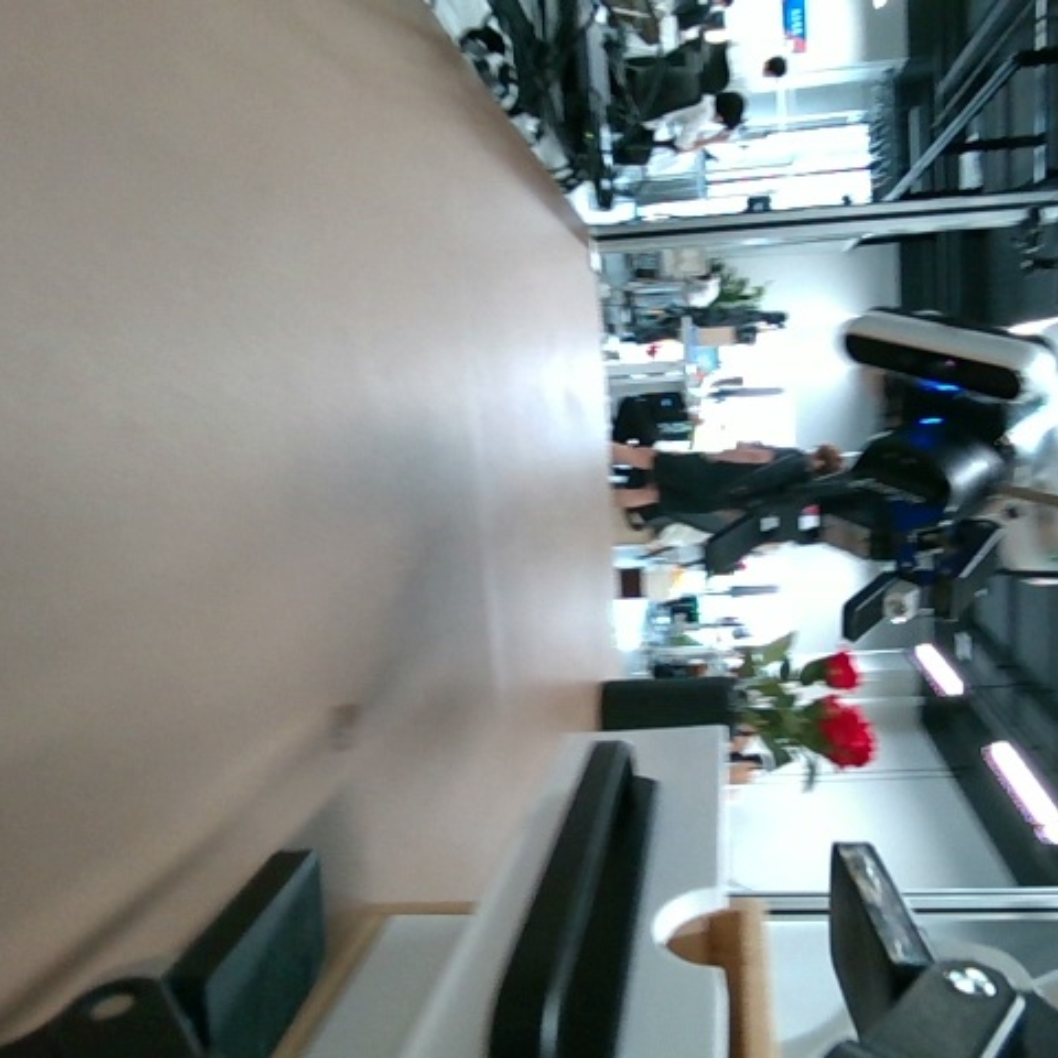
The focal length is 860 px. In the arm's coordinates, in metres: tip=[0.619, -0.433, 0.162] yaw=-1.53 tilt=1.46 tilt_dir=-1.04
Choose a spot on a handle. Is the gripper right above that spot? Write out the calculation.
Handle: pixel (563, 926)
Going straight down, the gripper lands: left of the image
Gap right in the image ≈ 0.056 m
Gap up in the image ≈ -0.013 m
Image right, in the arm's axes = (cos(yaw), sin(yaw)) = (cos(-1.53), sin(-1.53)) = (0.041, -0.999)
Image up, in the arm's axes = (-sin(yaw), cos(yaw)) = (0.999, 0.041)
Move = gap right × image right + gap up × image up = 0.056 × (0.041, -0.999) + (-0.013) × (0.999, 0.041) = (-0.011, -0.056) m
New position = tip + move = (0.619, -0.433) + (-0.011, -0.056) = (0.608, -0.489) m
Distance to move = √((-0.011)² + (-0.056)²) = 0.057 m
Lined up (within 0.02 m)? 0.057 ≥ 0.02, so no
